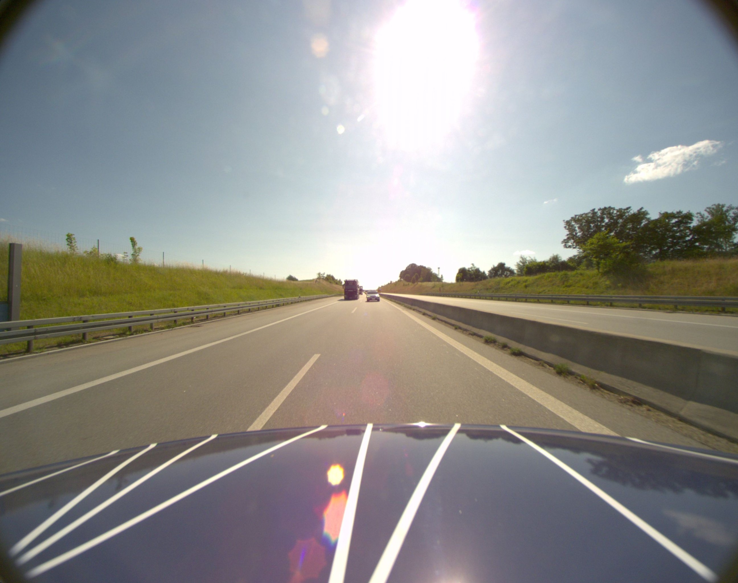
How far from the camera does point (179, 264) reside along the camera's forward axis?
2285 cm

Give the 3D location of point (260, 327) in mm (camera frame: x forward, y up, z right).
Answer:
(12871, -1639, -5452)

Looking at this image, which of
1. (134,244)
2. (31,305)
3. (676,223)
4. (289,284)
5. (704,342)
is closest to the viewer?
(704,342)

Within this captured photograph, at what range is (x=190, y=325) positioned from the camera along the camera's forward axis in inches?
535

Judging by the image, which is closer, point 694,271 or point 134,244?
point 694,271

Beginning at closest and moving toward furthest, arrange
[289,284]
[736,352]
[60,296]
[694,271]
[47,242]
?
[736,352] < [60,296] < [47,242] < [694,271] < [289,284]

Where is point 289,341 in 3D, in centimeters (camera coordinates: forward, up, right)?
(885, -161, -275)

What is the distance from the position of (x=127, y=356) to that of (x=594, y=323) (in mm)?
18313

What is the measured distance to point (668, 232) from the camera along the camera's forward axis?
6212 cm

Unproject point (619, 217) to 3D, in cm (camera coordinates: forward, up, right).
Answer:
(6638, 1973, 6366)

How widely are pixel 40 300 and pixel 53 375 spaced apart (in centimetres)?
766

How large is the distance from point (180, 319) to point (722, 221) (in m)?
99.9

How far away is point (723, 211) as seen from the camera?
63158 mm

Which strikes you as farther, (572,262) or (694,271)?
(572,262)

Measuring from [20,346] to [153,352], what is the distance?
284 centimetres

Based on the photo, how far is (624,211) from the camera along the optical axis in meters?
68.3

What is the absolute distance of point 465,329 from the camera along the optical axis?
9.48 meters

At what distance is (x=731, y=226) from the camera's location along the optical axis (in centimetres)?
5714

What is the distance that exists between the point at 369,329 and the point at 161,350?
7.18 meters

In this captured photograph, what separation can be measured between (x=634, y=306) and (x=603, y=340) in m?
13.9

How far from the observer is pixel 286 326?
1272 cm

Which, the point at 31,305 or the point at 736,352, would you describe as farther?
the point at 31,305

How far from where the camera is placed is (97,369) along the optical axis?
20.1 ft
